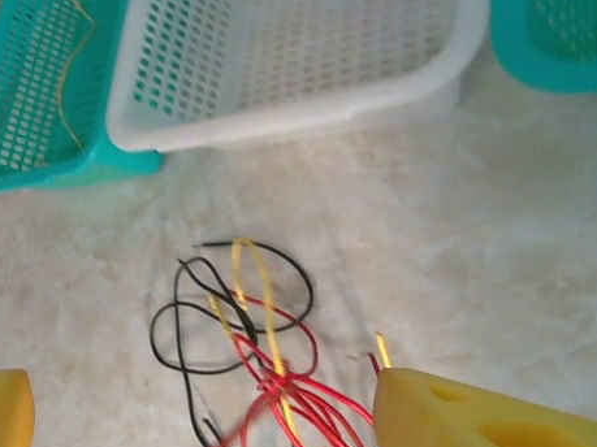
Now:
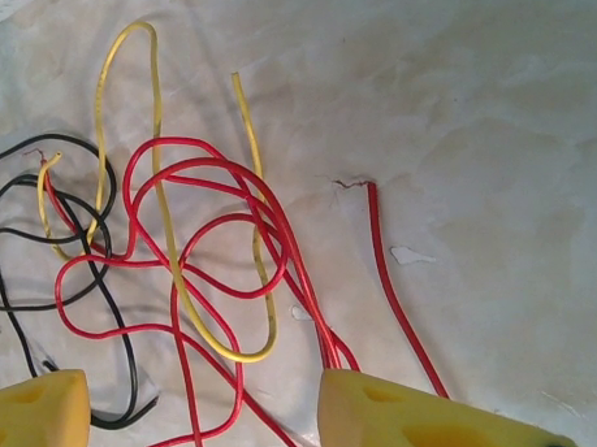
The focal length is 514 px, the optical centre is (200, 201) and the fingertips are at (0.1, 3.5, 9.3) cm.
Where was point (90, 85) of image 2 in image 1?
[293, 217]
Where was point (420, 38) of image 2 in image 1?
[581, 269]
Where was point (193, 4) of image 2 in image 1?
[398, 189]
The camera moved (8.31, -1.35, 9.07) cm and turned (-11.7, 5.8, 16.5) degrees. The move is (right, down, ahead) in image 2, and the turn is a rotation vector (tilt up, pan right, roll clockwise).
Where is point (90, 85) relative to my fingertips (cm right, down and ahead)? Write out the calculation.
In image 1: (293, 217)
Lens distortion: small
Corrected for the turn = (293, 217) rotated by (11.7, -5.8, -16.5) degrees = (227, 93)
Shift in x = 227 - 90 = 137 px
Pixels from centre = 227 - 200 = 27 px
Depth = (focal length * move right - pixels from centre * move ahead) / shift = (514 * 8.31 - 27 * 9.07) / 137 = (4271.34 - 244.89) / 137 = 4026.45 / 137 = 29.4 cm
Right of the camera = (x - centre x) * depth / focal length = (90 - 200) * 29.4 / 514 = -6.3 cm
Down from the camera = (y - centre y) * depth / focal length = (85 - 201) * 29.4 / 514 = -6.6 cm
From the fingertips = (right, down, depth) - fingertips = (-6.3, -6.6, 29.4) - (0.1, 3.5, 9.3) = (-6.4, -10.1, 20.1) cm
Between the fingers? no
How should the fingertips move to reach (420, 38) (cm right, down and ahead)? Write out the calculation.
In image 1: (581, 269)
Lens distortion: small
Corrected for the turn = (581, 269) rotated by (11.7, -5.8, -16.5) degrees = (500, 66)
Shift in x = 500 - 420 = 80 px
Pixels from centre = 500 - 200 = 300 px
Depth = (focal length * move right - pixels from centre * move ahead) / shift = (514 * 8.31 - 300 * 9.07) / 80 = (4271.34 - 2721) / 80 = 1550.34 / 80 = 19.4 cm
Right of the camera = (x - centre x) * depth / focal length = (420 - 200) * 19.4 / 514 = 8.3 cm
Down from the camera = (y - centre y) * depth / focal length = (38 - 201) * 19.4 / 514 = -6.2 cm
From the fingertips = (right, down, depth) - fingertips = (8.3, -6.2, 19.4) - (0.1, 3.5, 9.3) = (8.2, -9.7, 10.1) cm
Between the fingers? no
